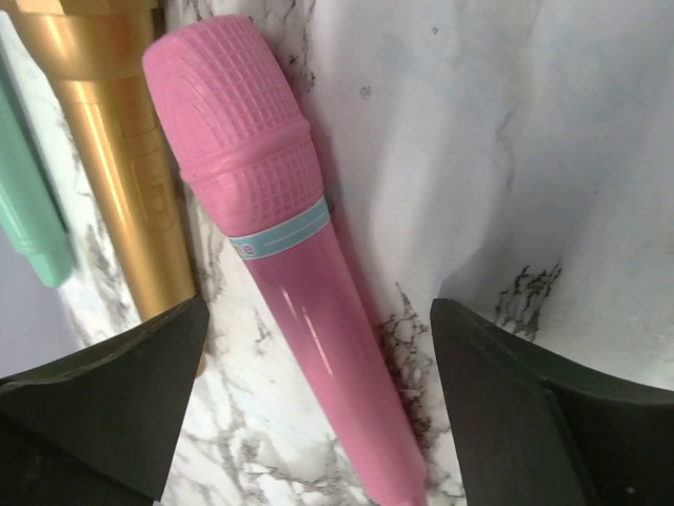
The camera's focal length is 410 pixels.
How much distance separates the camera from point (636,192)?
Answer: 10.7 cm
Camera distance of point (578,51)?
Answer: 10.0 cm
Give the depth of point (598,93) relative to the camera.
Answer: 10.2 cm
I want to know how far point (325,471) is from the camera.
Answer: 26.6 cm
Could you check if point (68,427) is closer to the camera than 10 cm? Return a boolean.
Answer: True
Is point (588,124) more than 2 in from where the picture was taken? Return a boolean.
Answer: True
